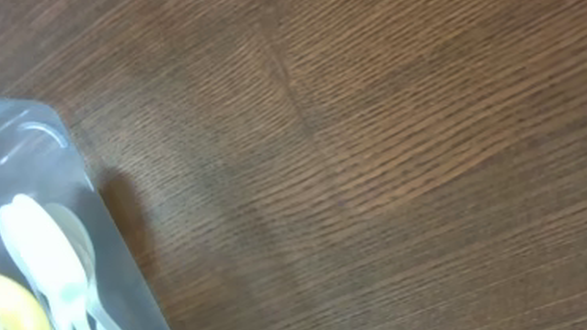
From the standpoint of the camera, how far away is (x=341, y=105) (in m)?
0.23

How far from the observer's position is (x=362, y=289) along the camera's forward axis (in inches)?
9.08

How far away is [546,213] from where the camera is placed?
0.657 feet

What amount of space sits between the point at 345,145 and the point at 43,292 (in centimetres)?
17.2

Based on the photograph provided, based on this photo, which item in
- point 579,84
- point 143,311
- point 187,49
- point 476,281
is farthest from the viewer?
point 143,311

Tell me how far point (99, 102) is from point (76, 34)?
36 mm

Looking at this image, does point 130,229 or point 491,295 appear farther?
point 130,229

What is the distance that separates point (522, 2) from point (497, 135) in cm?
5.2

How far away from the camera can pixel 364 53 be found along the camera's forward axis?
220 mm

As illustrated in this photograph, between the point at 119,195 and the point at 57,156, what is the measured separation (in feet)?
0.14

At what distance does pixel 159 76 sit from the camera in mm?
255

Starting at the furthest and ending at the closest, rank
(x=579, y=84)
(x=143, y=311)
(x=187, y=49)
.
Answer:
(x=143, y=311)
(x=187, y=49)
(x=579, y=84)

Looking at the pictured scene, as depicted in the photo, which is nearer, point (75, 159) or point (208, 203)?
point (208, 203)

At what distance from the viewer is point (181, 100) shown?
9.93 inches

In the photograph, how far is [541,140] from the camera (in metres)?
0.20

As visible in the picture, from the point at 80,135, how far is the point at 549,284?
236 millimetres

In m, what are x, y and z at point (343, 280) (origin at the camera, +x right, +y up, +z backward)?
(0.023, -0.053, -0.233)

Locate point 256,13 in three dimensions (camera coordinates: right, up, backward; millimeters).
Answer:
(-16, 68, -235)

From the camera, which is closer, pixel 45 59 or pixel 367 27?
pixel 367 27

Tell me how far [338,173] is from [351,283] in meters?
0.05

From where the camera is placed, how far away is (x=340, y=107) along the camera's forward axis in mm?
226

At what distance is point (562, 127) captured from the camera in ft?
0.64

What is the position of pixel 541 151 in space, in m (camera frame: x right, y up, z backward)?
(0.099, 0.005, -0.199)
